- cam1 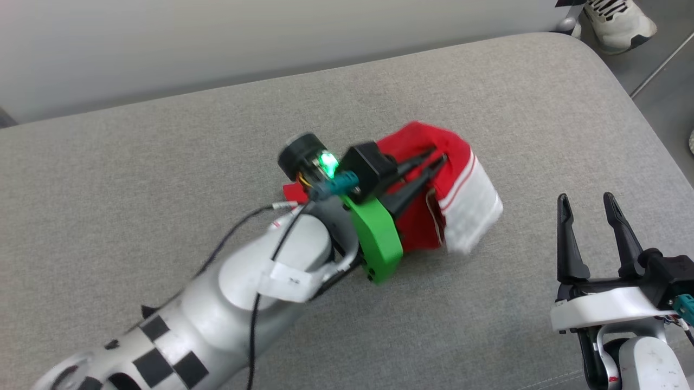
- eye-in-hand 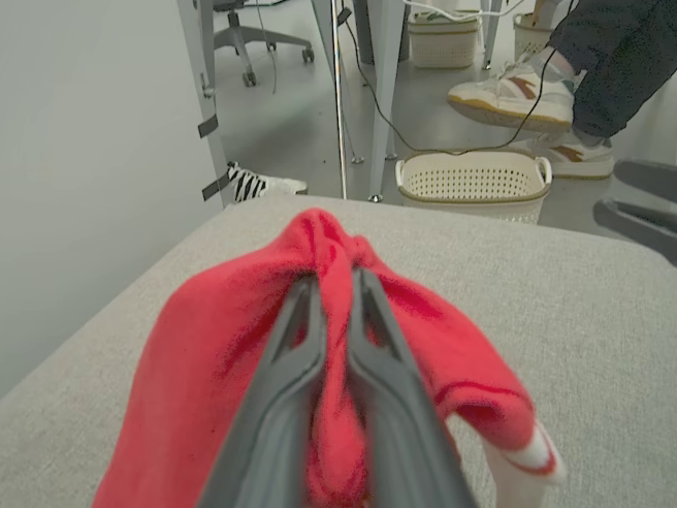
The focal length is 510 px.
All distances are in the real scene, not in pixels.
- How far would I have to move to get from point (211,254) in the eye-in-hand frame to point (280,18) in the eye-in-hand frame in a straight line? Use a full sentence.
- In the real scene, point (211,254) in the eye-in-hand frame and point (280,18) in the eye-in-hand frame are separated by 2.620 m, point to point.
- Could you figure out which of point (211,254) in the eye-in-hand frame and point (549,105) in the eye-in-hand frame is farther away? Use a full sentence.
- As for point (211,254) in the eye-in-hand frame and point (549,105) in the eye-in-hand frame, the farther away is point (549,105) in the eye-in-hand frame.
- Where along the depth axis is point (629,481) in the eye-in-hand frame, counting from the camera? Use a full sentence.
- From the lens, point (629,481) in the eye-in-hand frame is about 0.292 m away.
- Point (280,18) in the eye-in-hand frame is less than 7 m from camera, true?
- Yes
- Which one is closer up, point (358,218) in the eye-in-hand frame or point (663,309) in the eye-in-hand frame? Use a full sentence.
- Comparing how far point (358,218) in the eye-in-hand frame and point (663,309) in the eye-in-hand frame are from the camera, the nearer is point (663,309) in the eye-in-hand frame.
